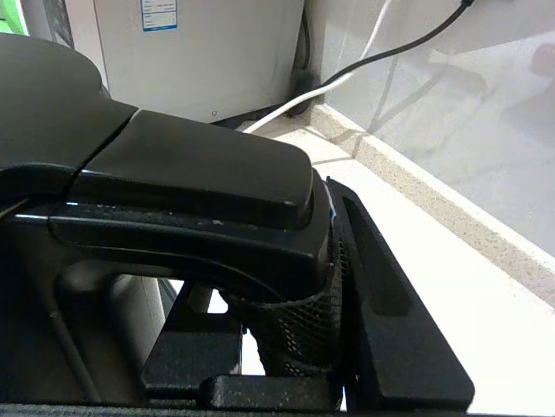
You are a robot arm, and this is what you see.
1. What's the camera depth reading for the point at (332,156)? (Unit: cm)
about 61.9 cm
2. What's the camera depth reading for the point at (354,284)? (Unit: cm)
about 7.9 cm
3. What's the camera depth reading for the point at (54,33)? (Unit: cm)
about 43.6 cm
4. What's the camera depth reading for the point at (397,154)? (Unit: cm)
about 56.7 cm
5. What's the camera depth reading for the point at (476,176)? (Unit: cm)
about 48.7 cm
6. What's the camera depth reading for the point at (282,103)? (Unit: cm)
about 67.8 cm
